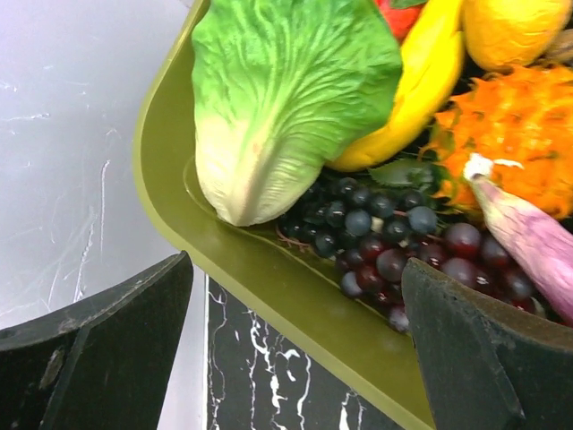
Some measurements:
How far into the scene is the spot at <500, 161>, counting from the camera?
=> The distance between the lens and the spot at <500, 161> is 21.3 cm.
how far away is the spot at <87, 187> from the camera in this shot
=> The camera depth at the spot at <87, 187> is 33.0 cm.
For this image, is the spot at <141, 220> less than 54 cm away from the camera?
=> yes
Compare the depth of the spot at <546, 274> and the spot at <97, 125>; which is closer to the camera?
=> The nearer to the camera, of the spot at <546, 274> and the spot at <97, 125>, is the spot at <546, 274>.
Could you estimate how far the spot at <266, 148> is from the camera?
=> The spot at <266, 148> sits 22.8 cm from the camera.
